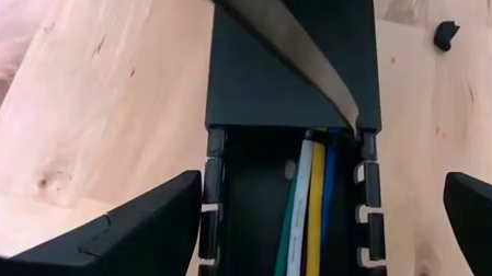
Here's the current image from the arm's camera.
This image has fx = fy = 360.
1. Is the small black scrap at (448, 29) still farther away than 3.9 cm along the line the tool tip is pointing? Write 1 for yes and 0 for no.
1
2. Is moving up or moving down in the wrist cam view what aims the gripper at the small black scrap at (448, 29)?
In the camera picture, the jaws need to travel toward the small black scrap at (448, 29) by going up.
3. Relative to the TCP, is the small black scrap at (448, 29) off to the right? Write 1 for yes and 0 for no.
1
